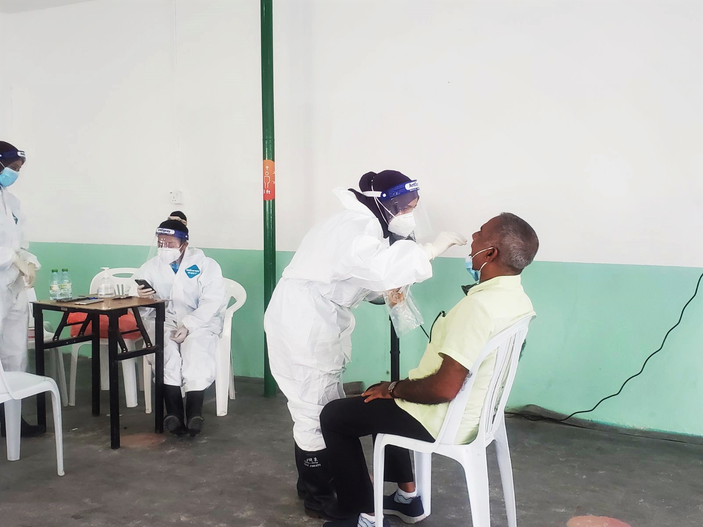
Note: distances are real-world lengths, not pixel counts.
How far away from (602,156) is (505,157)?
1.47ft

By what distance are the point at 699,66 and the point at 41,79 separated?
13.6 feet

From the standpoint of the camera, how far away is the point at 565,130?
289cm

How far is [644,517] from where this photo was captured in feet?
6.69

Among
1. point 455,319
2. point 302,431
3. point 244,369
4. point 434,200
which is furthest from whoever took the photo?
point 244,369

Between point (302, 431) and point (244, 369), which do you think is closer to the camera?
point (302, 431)

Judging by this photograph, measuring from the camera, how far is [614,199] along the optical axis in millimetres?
2828

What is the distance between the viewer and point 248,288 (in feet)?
12.2

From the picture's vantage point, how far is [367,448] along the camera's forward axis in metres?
2.71

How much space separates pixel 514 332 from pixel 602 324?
4.82 ft

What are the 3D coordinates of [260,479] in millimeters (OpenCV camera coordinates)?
(-353, 839, 2330)

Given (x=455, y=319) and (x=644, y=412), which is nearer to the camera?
(x=455, y=319)

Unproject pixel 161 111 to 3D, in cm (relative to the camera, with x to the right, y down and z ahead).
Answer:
(-124, -99, 390)

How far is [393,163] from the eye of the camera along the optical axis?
10.8 feet

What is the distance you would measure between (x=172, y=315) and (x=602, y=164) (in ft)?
7.26

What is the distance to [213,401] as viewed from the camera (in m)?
3.41

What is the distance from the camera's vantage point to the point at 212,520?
201cm

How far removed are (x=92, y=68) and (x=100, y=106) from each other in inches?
10.8

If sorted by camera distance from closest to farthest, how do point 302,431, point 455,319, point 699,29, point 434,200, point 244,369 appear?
point 455,319
point 302,431
point 699,29
point 434,200
point 244,369

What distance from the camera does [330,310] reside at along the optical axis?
2002mm

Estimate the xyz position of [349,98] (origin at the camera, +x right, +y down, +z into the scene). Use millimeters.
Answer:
(-14, -926, 3357)

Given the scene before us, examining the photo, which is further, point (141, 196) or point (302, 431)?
point (141, 196)

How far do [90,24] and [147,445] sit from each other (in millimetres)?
2984
